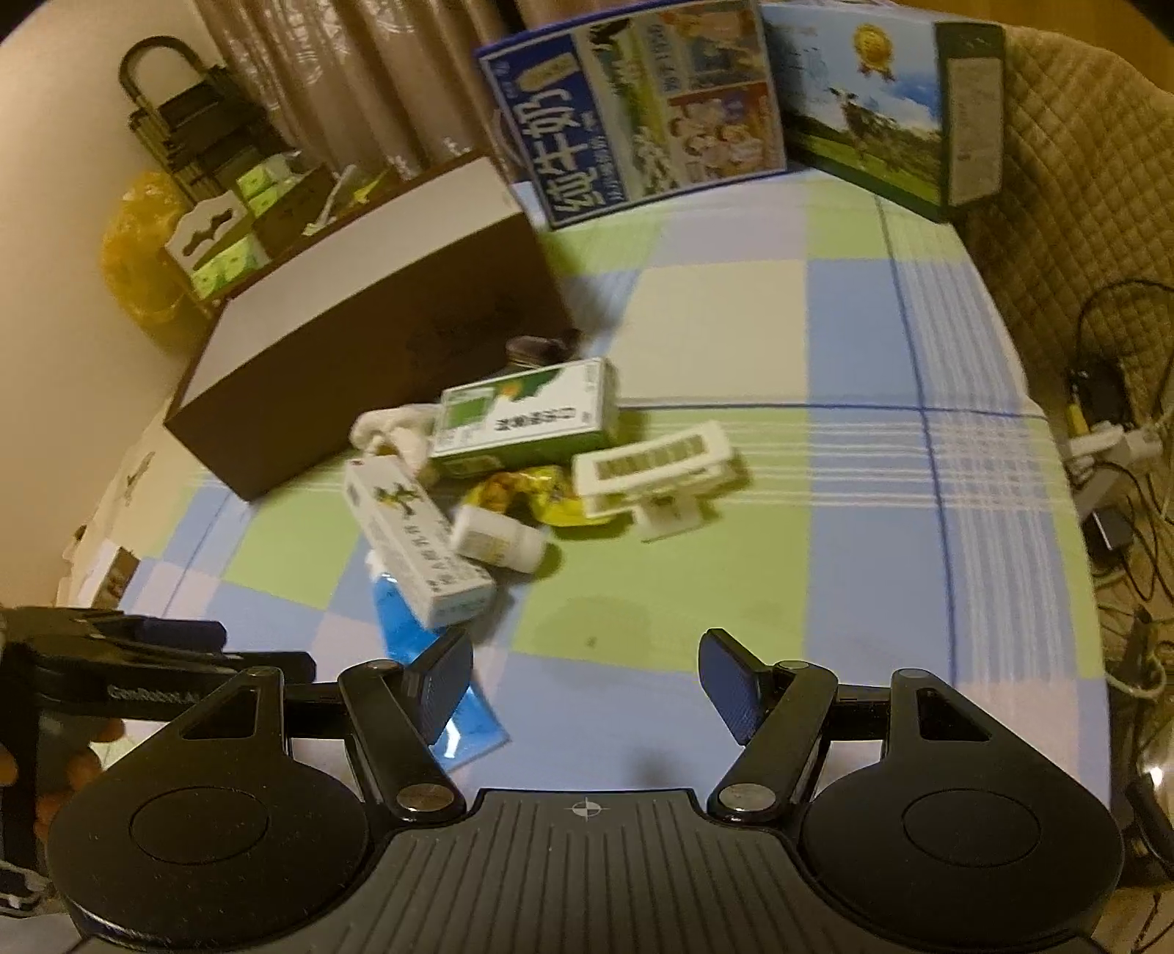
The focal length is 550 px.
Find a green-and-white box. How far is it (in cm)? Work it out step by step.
Location: (544, 415)
Edges: (434, 437), (615, 402)
Apparent size = √((615 - 434)² + (437 - 402)²) = 184 px
Real size ≈ 11.9 cm
Distance = focal length × real size / apparent size = 550 × 11.9 / 184 = 35.6 cm
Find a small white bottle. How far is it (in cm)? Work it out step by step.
Location: (491, 538)
Edges: (453, 526), (544, 552)
Apparent size = √((544 - 453)² + (552 - 526)²) = 95 px
Real size ≈ 5.1 cm
Distance = focal length × real size / apparent size = 550 × 5.1 / 95 = 29.5 cm
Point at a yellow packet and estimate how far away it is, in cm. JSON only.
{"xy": [552, 498], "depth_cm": 32.1}
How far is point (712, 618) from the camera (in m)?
0.264
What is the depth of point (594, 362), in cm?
33.0
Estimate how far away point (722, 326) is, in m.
0.387
